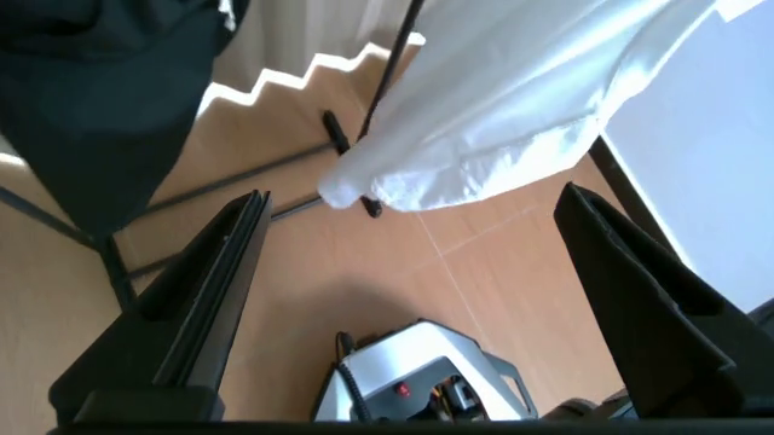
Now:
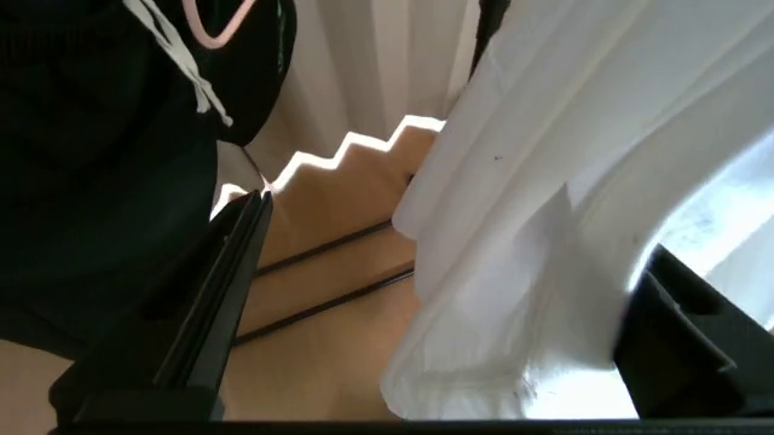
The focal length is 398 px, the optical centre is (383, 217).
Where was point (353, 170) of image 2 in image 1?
[269, 106]
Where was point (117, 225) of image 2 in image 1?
[148, 105]
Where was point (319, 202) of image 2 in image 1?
[237, 134]
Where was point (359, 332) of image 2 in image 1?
[284, 251]
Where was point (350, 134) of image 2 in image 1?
[265, 71]
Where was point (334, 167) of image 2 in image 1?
[251, 102]
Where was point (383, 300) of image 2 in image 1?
[305, 222]
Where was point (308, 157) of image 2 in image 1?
[226, 90]
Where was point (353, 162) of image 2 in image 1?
[269, 98]
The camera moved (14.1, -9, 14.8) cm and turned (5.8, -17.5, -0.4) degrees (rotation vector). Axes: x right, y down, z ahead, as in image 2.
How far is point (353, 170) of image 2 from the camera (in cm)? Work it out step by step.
In image 1: (269, 106)
Lens distortion: small
With the camera's turn undone = (269, 106) rotated by (-5.8, 17.5, 0.4) degrees = (395, 152)
Parallax in x = 395 - 353 = 42 px
Pixels from centre = 395 - 383 = 12 px
Depth = (focal length * move right - pixels from centre * move ahead) / parallax = (398 * 14.1 - 12 * 14.8) / 42 = (5611.8 - 177.6) / 42 = 5434.2 / 42 = 129.4 cm
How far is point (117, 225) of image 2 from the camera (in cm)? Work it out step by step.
In image 1: (148, 105)
Lens distortion: small
With the camera's turn undone = (148, 105) rotated by (-5.8, 17.5, 0.4) degrees = (294, 157)
Parallax in x = 294 - 117 = 177 px
Pixels from centre = 294 - 383 = -89 px
Depth = (focal length * move right - pixels from centre * move ahead) / parallax = (398 * 14.1 - (-89) * 14.8) / 177 = (5611.8 - (-1317.2)) / 177 = 6929 / 177 = 39.1 cm
